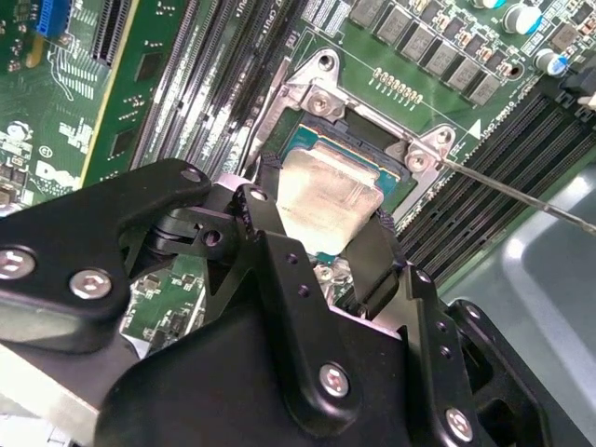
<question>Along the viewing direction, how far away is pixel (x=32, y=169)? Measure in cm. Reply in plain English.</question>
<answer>The depth of pixel (x=32, y=169) is 15.6 centimeters.</answer>
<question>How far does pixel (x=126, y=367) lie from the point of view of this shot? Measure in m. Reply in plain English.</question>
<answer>The distance between the lens and pixel (x=126, y=367) is 0.060 meters.</answer>
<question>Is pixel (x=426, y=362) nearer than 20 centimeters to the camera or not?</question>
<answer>Yes.</answer>
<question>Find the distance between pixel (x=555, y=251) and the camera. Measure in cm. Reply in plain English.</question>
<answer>The distance between the lens and pixel (x=555, y=251) is 15.7 centimeters.</answer>
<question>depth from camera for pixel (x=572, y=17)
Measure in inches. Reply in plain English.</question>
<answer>The camera is separated from pixel (x=572, y=17) by 4.8 inches.</answer>
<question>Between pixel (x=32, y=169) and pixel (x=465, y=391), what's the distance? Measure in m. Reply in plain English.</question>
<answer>A straight line from pixel (x=32, y=169) to pixel (x=465, y=391) would be 0.178 meters long.</answer>
